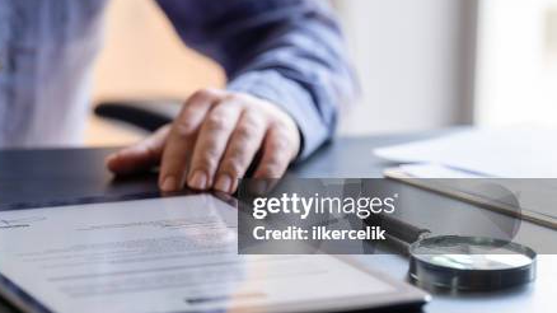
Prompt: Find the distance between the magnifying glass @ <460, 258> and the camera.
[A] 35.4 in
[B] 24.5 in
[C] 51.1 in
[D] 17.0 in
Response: [A]

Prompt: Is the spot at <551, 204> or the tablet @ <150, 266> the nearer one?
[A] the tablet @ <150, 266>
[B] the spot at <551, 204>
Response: [A]

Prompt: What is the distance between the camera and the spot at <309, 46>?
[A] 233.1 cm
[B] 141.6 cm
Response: [B]

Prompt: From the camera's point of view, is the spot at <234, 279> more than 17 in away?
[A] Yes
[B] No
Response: [A]

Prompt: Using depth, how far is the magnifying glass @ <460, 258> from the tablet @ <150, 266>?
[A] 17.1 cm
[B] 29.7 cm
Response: [A]

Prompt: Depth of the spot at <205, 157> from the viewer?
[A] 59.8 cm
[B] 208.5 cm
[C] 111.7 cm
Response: [C]

